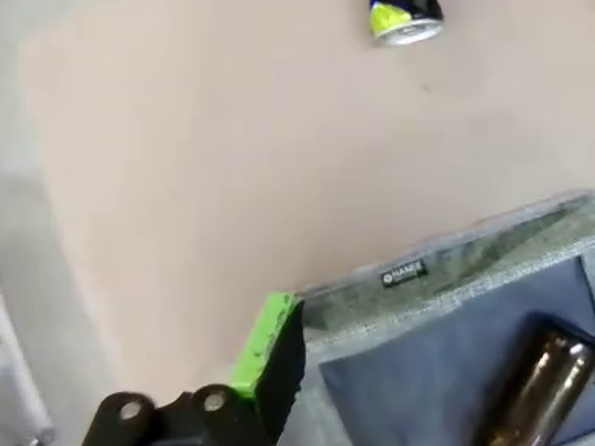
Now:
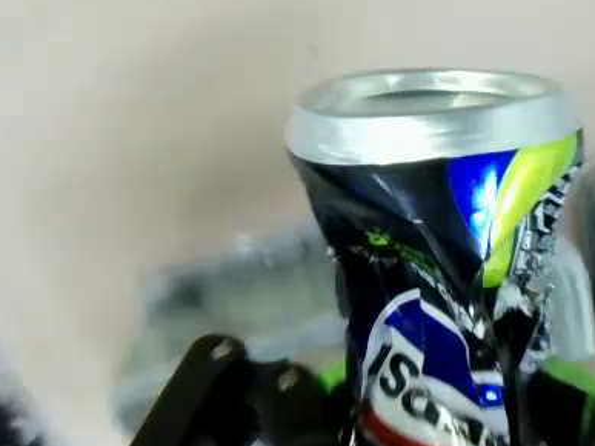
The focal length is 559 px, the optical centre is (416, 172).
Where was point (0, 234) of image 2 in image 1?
[131, 265]
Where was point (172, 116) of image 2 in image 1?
[303, 151]
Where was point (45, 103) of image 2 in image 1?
[186, 142]
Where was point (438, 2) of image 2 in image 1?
[526, 44]
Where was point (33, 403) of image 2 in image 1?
hidden
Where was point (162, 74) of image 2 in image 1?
[294, 115]
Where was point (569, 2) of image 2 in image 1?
out of view
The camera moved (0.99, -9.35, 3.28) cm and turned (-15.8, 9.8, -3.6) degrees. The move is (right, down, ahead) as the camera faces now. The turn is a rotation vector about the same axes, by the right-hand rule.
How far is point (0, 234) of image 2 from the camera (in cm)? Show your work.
Same point in image 1: (131, 265)
Lens distortion: too large to triangulate
Depth ≈ 32.4 cm
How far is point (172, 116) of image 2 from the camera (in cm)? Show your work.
Same point in image 1: (303, 151)
Lens distortion: too large to triangulate
Depth ≈ 32.9 cm
